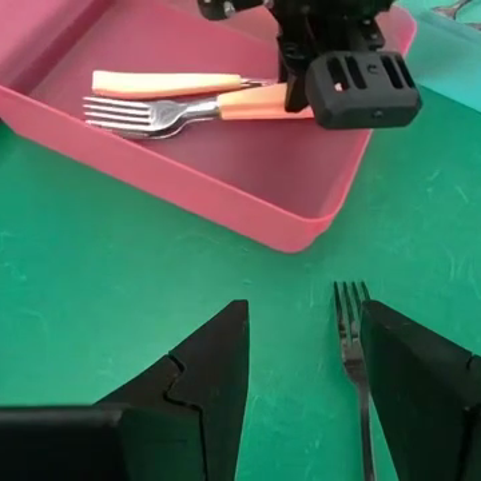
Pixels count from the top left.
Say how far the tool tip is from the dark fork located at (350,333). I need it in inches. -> 6.7 inches.
